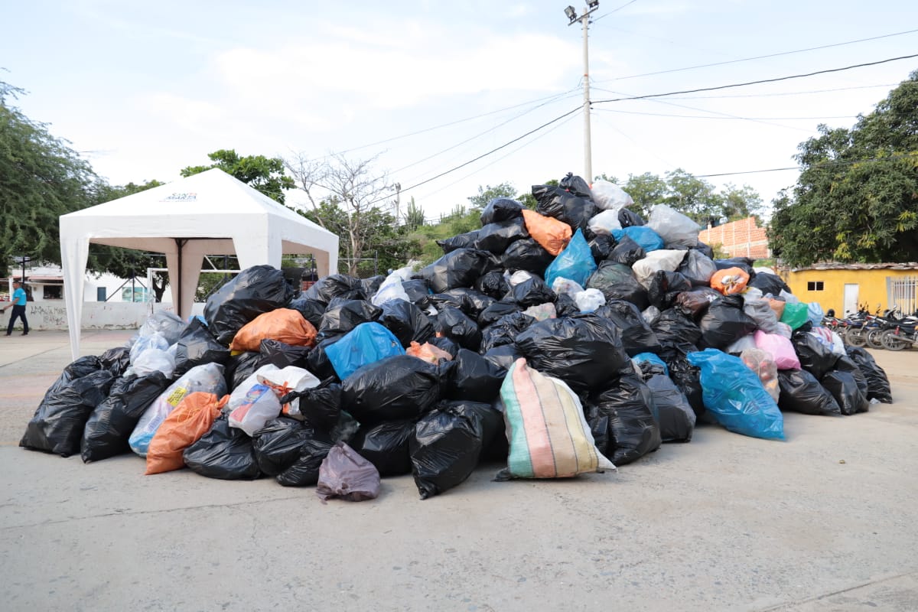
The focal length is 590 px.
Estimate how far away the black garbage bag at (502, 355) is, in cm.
388.3
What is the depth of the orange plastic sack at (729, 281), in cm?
521.5
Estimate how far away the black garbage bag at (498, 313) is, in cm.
471.5
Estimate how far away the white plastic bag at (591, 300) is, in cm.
485.2
